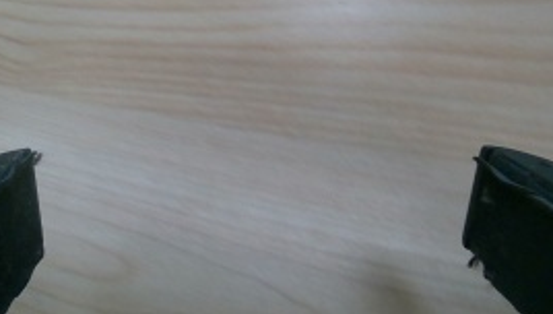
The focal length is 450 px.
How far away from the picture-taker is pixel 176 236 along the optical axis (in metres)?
0.119

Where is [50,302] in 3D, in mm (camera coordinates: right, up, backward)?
(-57, -37, -109)

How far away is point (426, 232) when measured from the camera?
0.126 meters

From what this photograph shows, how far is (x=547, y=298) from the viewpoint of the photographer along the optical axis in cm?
7.8

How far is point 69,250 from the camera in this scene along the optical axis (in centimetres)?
11.5

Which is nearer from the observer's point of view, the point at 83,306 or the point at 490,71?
the point at 83,306

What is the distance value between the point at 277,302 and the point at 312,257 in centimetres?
1.5

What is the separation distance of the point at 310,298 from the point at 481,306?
0.136 ft

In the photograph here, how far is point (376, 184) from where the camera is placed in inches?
5.15

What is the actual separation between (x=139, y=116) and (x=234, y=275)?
56 millimetres

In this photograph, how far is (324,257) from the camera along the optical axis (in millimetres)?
120

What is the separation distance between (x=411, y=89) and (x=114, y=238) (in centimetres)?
10.0

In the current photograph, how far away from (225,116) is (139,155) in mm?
29

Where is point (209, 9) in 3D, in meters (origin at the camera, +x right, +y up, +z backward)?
(-0.024, 0.053, -0.156)

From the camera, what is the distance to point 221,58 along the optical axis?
147mm

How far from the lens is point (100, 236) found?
11.7 cm

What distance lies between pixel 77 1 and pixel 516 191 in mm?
148

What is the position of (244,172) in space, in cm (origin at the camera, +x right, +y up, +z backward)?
(-1.0, -0.4, -12.9)

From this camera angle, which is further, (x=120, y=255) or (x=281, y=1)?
(x=281, y=1)

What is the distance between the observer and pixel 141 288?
11.2 centimetres

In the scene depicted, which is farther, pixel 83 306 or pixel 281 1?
pixel 281 1
